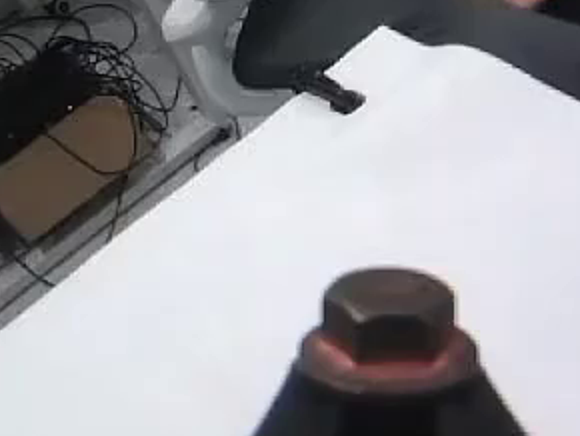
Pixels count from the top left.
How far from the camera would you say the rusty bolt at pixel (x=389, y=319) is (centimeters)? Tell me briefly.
The rusty bolt at pixel (x=389, y=319) sits about 10.7 centimetres away.
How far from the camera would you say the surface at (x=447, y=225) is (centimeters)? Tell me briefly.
The surface at (x=447, y=225) sits about 58.1 centimetres away.
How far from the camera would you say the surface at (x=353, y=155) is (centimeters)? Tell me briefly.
The surface at (x=353, y=155) sits about 66.0 centimetres away.
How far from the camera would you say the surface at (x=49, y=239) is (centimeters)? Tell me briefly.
The surface at (x=49, y=239) sits about 200.7 centimetres away.
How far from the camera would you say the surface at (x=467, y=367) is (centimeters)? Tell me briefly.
The surface at (x=467, y=367) sits about 10.9 centimetres away.
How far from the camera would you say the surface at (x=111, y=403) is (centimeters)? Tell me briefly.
The surface at (x=111, y=403) sits about 59.1 centimetres away.
